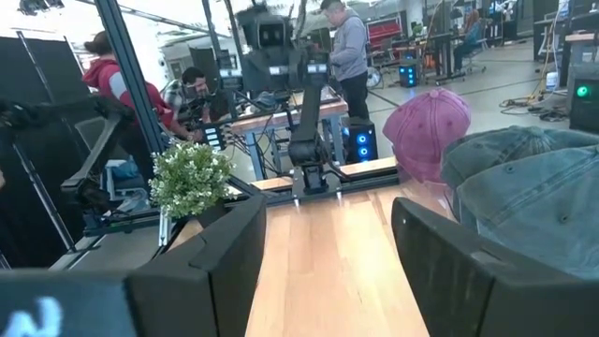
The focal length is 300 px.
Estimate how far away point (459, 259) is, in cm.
6.7
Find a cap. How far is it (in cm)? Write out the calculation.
Pixel: (427, 123)
Edge pixels: (404, 168), (445, 90)
Span in the image = sqrt((445 - 404)^2 + (168 - 90)^2) = 88 px
True span ≈ 18.3 cm
Distance from the camera = focal length * true span / span in the image = 300 * 18.3 / 88 = 62.4 cm
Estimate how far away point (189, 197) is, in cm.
61.4
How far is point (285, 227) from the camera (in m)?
0.662
